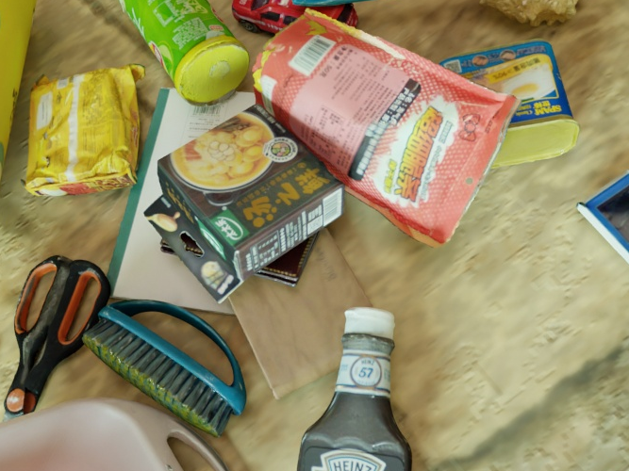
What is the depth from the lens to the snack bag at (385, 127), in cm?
68.8
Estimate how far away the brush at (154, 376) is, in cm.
67.6
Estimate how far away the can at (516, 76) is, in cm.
70.3
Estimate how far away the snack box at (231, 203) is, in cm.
68.3
